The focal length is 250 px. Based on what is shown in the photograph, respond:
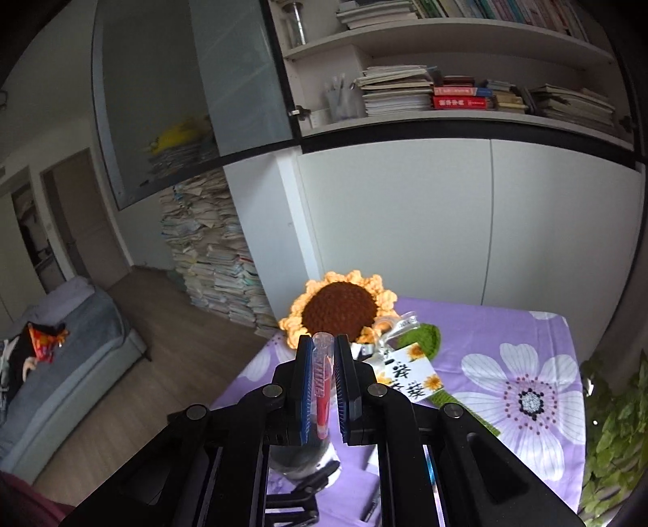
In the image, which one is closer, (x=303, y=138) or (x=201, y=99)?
(x=201, y=99)

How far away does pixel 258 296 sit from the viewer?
3.780 ft

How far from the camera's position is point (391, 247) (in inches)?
26.62

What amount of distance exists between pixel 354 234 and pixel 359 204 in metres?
0.095

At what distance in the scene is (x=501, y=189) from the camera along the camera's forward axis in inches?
17.53

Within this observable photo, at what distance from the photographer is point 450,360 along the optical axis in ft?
1.119

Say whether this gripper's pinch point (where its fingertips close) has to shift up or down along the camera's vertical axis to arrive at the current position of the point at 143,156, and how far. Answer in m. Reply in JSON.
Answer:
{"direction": "up", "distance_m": 0.247}

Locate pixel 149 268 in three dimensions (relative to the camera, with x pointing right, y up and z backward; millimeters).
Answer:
(-2255, 109, -2696)

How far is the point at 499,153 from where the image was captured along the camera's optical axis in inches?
15.91

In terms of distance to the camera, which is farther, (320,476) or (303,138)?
(303,138)

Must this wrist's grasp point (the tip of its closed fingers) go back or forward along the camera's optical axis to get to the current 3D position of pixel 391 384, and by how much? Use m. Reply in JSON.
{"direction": "forward", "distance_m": 0.177}

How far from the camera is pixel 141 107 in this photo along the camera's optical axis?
28.0cm

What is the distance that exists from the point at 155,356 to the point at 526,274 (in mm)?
1815

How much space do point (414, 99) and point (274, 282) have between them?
0.748 metres

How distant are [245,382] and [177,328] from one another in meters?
1.378

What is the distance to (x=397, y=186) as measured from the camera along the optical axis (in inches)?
22.60

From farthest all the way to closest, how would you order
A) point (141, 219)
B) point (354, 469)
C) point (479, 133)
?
point (141, 219) → point (479, 133) → point (354, 469)

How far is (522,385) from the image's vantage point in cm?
25.4

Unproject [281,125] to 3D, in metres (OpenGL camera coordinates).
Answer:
(-0.109, 0.409, -0.579)

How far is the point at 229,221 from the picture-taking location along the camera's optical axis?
0.962m

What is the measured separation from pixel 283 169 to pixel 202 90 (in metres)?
0.320

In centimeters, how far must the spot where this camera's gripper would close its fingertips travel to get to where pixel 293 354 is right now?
32.7

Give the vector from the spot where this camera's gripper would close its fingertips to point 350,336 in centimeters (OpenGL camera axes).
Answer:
(4.3, -5.5, -25.2)

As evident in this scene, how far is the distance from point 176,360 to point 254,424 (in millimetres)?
1456

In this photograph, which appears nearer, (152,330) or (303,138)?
(303,138)

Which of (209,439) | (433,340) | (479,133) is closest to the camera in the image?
(209,439)

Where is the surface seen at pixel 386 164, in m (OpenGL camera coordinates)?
(0.157, 0.276, -0.556)
